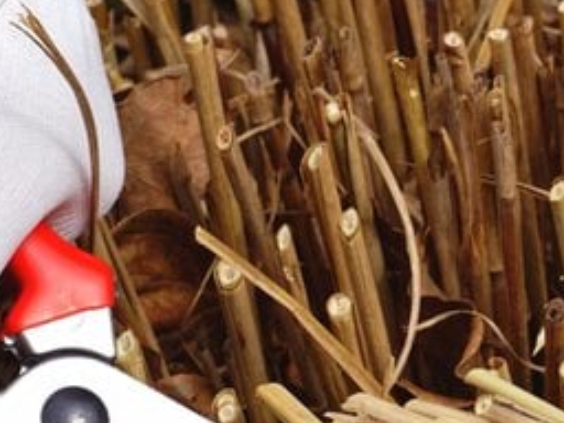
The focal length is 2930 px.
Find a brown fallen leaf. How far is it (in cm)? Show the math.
Location: (161, 148)
Edge pixels: (159, 80), (161, 210)
Size in pixels = sqrt((161 - 159)^2 + (210 - 80)^2) = 130 px
Physical size ≈ 3.3 cm
Depth = focal length * physical size / size in pixels = 2930 * 3.3 / 130 = 74.4 cm
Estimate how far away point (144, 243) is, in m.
0.721
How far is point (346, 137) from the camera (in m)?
0.703
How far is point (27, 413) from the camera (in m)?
0.634
